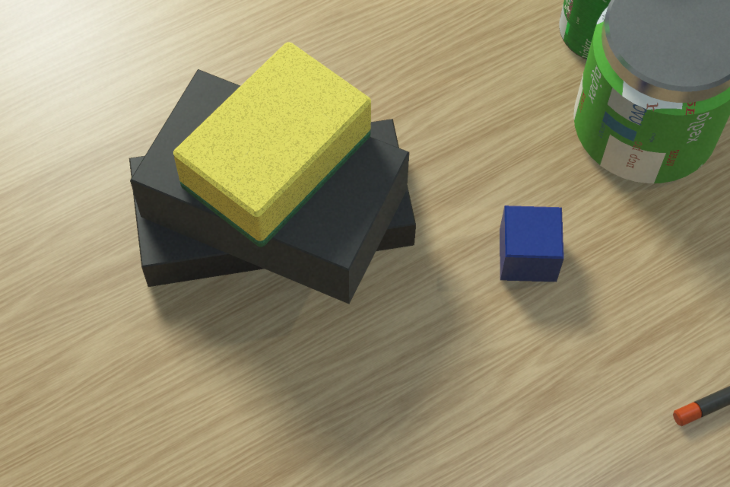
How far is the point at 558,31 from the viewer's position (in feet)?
2.85

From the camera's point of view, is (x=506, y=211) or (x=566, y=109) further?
(x=566, y=109)

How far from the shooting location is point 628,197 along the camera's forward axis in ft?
2.67

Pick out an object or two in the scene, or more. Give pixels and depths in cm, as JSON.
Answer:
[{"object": "sponge", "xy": [274, 143], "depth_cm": 70.4}]

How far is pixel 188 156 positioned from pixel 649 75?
0.25 m

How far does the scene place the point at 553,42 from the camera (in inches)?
34.04

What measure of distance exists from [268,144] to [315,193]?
0.146ft

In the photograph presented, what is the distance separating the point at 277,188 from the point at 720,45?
0.838 feet

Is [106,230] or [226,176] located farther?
[106,230]

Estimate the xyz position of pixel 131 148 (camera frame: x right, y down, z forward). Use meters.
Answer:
(-0.142, -0.057, 0.828)

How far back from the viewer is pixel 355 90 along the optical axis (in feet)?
2.36

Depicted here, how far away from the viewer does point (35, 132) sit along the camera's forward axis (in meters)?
0.83

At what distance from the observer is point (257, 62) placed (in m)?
0.86

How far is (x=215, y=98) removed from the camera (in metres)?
0.76

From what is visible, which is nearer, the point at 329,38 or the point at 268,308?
the point at 268,308

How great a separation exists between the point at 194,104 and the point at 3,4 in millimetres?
196

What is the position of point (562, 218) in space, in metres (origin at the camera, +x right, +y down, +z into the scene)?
(0.112, -0.014, 0.772)

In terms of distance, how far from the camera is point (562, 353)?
769 mm
